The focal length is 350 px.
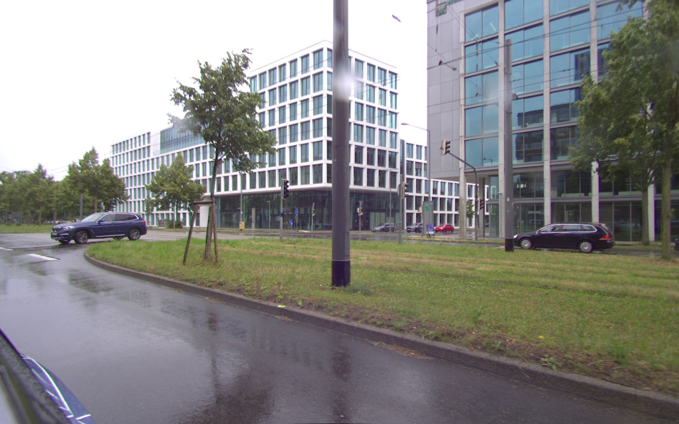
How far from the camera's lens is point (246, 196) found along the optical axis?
64696 mm

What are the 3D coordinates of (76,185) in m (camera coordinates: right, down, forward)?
(-33.74, -3.23, 46.15)

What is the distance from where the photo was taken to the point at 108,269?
9654 mm

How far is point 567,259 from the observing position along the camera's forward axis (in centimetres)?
1347

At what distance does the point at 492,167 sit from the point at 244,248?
97.9 ft

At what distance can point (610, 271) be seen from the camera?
9657 millimetres

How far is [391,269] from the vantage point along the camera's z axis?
9877mm

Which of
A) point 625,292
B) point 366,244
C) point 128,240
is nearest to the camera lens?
point 625,292

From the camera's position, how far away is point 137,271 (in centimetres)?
884

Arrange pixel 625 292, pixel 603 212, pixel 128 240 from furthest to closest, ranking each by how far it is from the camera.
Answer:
1. pixel 603 212
2. pixel 128 240
3. pixel 625 292

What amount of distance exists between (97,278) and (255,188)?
54.1 metres

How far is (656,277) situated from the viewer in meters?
8.66

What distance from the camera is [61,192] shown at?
52111 mm

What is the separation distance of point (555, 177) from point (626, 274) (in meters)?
31.9

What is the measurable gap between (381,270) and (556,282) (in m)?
4.09

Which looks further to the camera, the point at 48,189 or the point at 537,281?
the point at 48,189

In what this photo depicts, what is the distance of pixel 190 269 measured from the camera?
878cm

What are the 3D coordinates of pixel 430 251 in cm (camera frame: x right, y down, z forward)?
(429, 178, 1575)

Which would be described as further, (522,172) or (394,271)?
(522,172)

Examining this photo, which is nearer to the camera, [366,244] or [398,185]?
[366,244]

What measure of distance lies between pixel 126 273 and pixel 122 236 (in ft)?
44.2

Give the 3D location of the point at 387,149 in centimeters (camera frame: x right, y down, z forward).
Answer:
(905, -1027, 6063)

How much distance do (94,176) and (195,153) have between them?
3235cm
